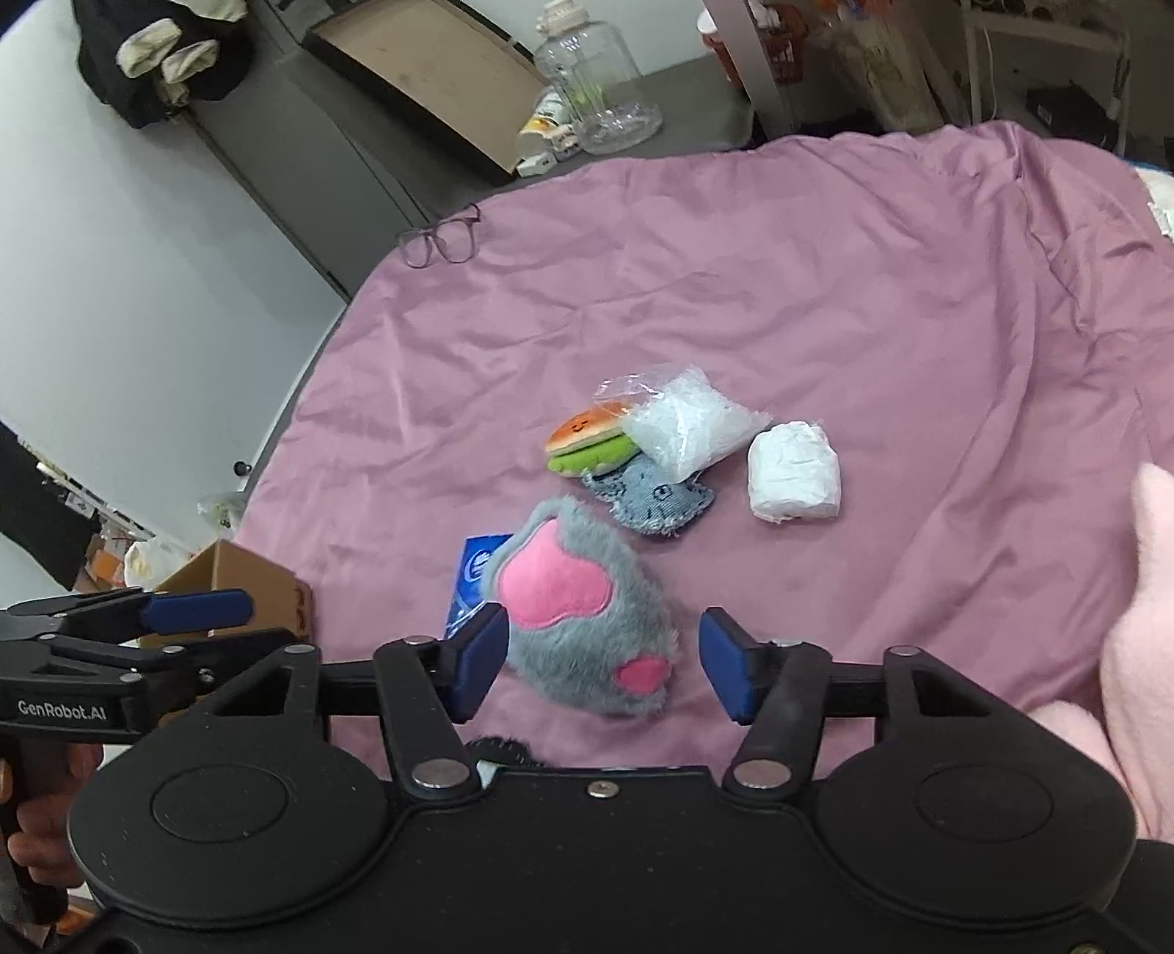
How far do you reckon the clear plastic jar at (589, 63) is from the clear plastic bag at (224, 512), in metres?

1.239

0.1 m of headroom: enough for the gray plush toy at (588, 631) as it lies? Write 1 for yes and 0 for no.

1

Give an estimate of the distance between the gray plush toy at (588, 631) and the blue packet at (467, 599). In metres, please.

0.115

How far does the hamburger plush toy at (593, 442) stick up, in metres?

0.040

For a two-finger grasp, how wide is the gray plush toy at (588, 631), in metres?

0.066

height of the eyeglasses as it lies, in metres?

0.026

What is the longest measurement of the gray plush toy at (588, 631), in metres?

0.097

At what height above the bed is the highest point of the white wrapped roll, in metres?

0.036

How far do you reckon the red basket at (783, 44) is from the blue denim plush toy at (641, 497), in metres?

0.660

